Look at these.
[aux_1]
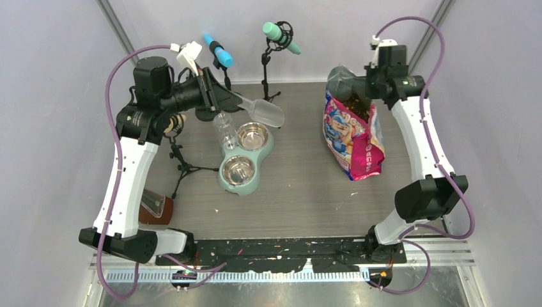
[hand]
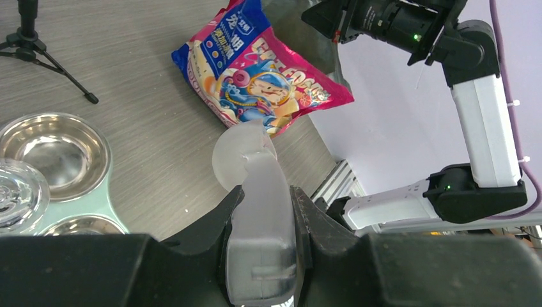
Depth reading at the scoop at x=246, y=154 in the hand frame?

0.177 meters.

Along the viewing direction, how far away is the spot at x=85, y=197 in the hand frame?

0.401 meters.

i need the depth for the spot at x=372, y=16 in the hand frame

0.394 meters.

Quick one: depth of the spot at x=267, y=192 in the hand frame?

0.125 meters.

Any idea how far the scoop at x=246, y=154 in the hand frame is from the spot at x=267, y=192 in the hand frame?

0.057 meters.

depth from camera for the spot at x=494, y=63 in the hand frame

0.345 meters.

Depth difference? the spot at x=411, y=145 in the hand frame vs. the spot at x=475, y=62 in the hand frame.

0.464 meters.

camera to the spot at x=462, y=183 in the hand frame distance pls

0.461 meters.

